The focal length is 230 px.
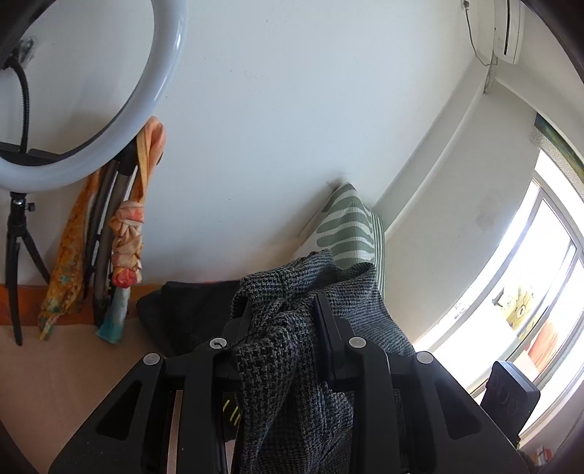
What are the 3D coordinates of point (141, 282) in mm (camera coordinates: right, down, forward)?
(-307, 85, 390)

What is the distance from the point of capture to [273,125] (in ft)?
1.20

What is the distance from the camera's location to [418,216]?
1243mm

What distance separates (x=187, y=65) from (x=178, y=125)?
8.7 centimetres

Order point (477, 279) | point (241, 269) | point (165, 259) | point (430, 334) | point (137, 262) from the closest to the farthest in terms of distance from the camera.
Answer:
point (137, 262) < point (165, 259) < point (241, 269) < point (477, 279) < point (430, 334)

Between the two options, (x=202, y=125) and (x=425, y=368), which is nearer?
(x=425, y=368)

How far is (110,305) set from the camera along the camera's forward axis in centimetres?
23.8

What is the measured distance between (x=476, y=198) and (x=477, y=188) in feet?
0.21

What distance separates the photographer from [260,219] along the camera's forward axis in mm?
531

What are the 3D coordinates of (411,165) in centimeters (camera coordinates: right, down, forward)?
(62.4, -39.0, 97.6)

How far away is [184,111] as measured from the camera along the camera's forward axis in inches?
9.55

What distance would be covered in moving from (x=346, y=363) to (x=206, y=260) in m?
0.47

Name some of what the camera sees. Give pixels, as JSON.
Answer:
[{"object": "ring light", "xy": [110, 127]}]

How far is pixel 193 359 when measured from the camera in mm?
70

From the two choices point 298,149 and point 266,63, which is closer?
point 266,63

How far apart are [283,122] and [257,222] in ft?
0.81

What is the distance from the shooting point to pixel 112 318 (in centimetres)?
24.0

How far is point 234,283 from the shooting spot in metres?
0.39
